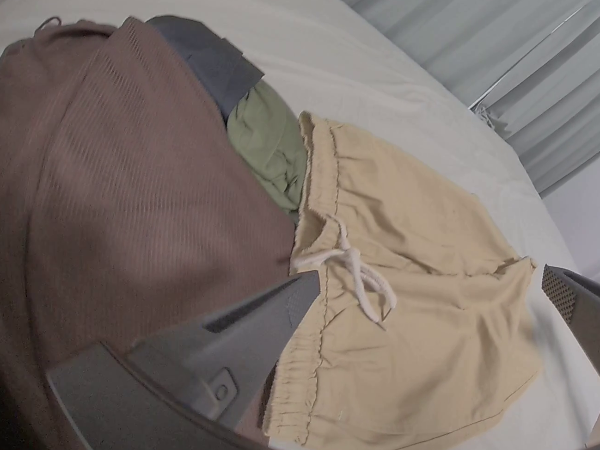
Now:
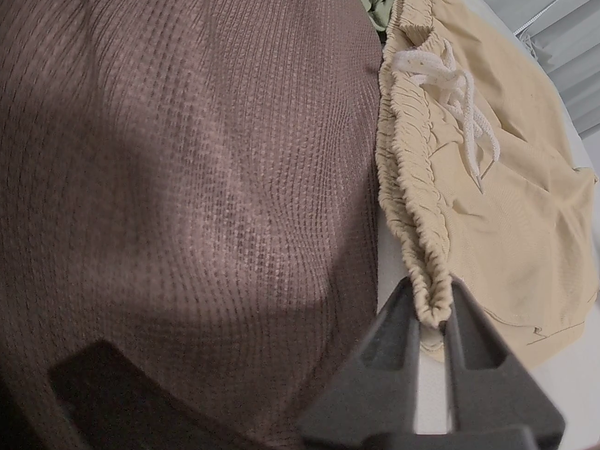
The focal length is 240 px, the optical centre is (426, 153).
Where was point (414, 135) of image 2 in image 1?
[307, 319]
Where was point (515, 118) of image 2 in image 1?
[421, 255]
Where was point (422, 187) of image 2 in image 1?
[312, 354]
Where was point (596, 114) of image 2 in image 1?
[557, 171]
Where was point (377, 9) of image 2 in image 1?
[290, 190]
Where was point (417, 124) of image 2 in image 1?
[312, 306]
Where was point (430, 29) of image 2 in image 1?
[329, 214]
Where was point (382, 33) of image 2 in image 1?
[296, 212]
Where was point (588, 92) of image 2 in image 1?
[546, 151]
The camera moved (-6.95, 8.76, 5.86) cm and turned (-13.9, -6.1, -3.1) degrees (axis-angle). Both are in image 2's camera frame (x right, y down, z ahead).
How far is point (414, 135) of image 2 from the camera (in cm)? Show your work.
Match in image 1: (307, 319)
Lens distortion: too large to triangulate
Depth ~ 12.2 cm
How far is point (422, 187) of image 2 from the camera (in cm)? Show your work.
Match in image 1: (312, 354)
Lens distortion: too large to triangulate
Depth ~ 10.7 cm
